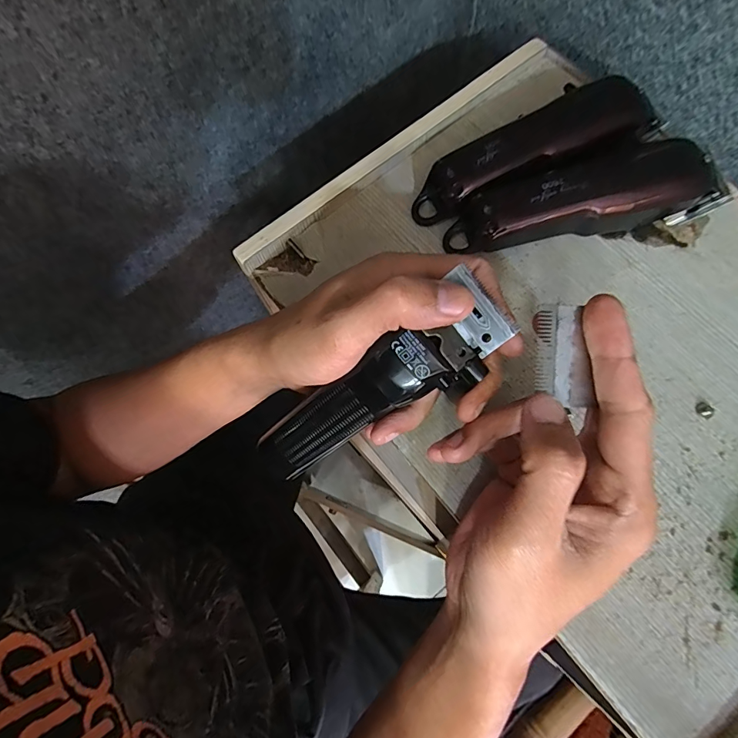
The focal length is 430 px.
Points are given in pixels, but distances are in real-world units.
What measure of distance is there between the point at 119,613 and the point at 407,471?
12.95 inches

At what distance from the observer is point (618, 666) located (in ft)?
0.760

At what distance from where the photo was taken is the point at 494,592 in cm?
18.3

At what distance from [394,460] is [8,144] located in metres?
0.464

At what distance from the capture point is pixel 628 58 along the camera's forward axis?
354 millimetres

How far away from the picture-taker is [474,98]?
1.099 ft

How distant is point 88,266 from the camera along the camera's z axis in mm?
437

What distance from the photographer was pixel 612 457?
18.2 cm

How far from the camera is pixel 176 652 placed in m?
0.327

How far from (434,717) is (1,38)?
0.475m

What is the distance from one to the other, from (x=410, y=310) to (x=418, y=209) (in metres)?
0.160

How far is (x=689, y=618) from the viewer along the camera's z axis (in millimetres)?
236

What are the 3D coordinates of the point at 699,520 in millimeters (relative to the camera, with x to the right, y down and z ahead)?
(190, 87, 250)

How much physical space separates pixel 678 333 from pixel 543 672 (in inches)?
20.41

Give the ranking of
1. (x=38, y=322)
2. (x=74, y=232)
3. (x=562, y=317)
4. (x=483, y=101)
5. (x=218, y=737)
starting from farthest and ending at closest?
1. (x=38, y=322)
2. (x=74, y=232)
3. (x=483, y=101)
4. (x=218, y=737)
5. (x=562, y=317)

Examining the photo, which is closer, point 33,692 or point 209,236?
point 33,692

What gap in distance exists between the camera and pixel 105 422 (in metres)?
0.331

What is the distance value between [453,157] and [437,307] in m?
0.156

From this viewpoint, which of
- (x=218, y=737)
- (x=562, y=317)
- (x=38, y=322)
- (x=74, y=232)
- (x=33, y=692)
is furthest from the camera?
(x=38, y=322)

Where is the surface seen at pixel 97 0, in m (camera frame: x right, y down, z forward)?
(-0.179, -0.243, 0.287)

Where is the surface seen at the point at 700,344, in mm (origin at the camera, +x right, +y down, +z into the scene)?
(213, -16, 279)

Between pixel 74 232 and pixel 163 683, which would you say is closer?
pixel 163 683

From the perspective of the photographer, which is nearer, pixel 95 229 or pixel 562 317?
pixel 562 317
